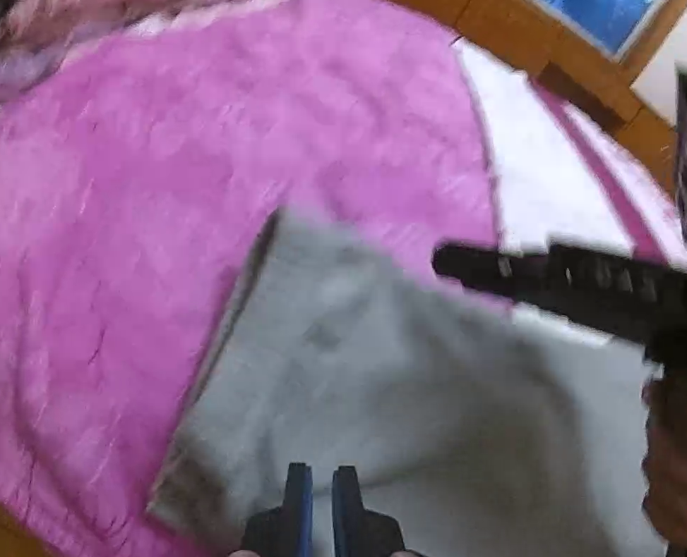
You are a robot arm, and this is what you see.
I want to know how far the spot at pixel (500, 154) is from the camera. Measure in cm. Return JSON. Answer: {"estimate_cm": 52.6}
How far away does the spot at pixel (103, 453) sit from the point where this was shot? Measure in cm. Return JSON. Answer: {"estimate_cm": 11.9}
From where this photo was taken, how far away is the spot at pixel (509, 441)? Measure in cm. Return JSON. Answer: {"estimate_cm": 18.3}
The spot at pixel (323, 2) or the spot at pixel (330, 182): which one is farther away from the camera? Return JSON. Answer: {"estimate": "spot at pixel (323, 2)"}
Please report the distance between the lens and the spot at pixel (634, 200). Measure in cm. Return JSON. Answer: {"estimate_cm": 82.7}
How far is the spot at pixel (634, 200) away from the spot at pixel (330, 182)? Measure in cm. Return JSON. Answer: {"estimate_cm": 87.2}
